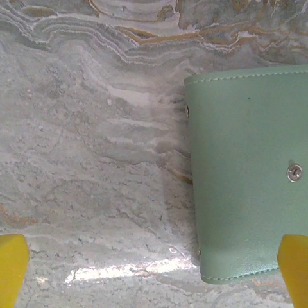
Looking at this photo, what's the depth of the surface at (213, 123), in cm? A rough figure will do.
12 cm
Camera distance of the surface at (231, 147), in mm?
120 mm
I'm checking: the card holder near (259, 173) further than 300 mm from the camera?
no
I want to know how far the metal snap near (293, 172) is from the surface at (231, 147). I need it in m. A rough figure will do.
0.04 m
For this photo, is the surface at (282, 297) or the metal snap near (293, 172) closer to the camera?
the metal snap near (293, 172)
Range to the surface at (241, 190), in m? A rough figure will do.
0.12 m
